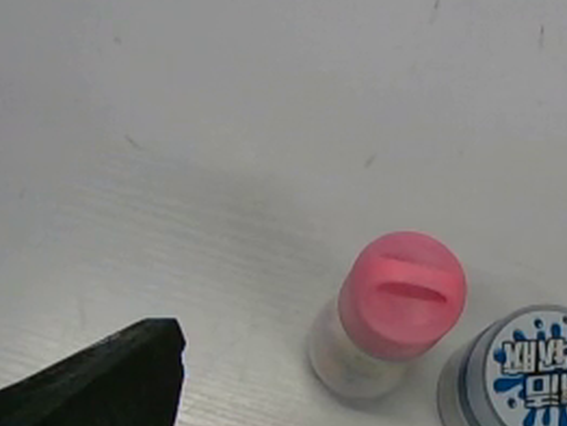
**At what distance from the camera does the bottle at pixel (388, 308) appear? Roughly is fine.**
It's about 29 cm away.

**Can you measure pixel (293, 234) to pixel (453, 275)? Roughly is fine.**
Roughly 15 cm.

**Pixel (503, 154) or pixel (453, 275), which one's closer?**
I'd say pixel (453, 275).

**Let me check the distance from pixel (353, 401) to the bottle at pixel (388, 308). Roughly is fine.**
The distance is about 12 cm.

